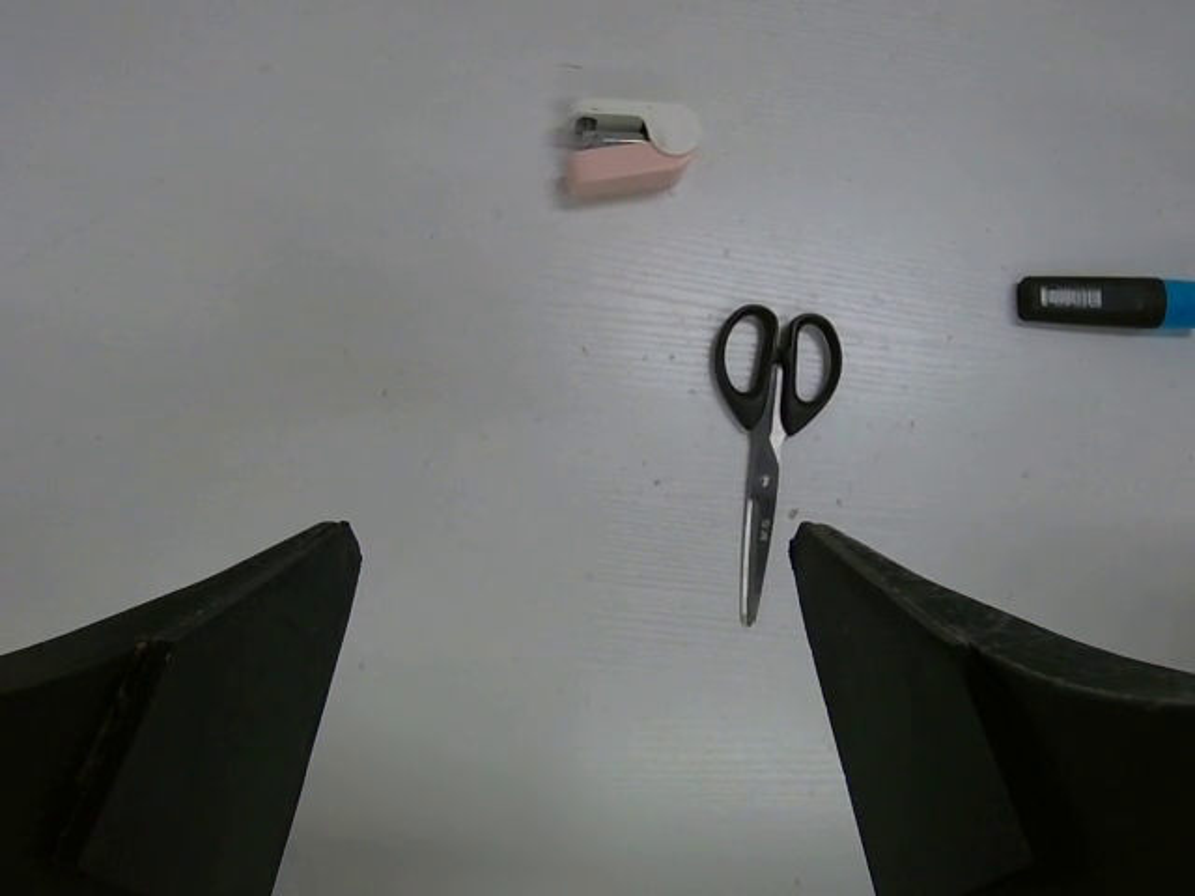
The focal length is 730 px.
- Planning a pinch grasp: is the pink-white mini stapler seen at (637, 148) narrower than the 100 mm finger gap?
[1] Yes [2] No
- [1] Yes
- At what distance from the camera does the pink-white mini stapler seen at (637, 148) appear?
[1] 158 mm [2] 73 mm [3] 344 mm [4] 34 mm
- [3] 344 mm
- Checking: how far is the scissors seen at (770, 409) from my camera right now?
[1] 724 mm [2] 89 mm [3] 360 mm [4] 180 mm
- [3] 360 mm
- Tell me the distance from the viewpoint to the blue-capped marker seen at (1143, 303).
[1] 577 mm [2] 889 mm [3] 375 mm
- [3] 375 mm
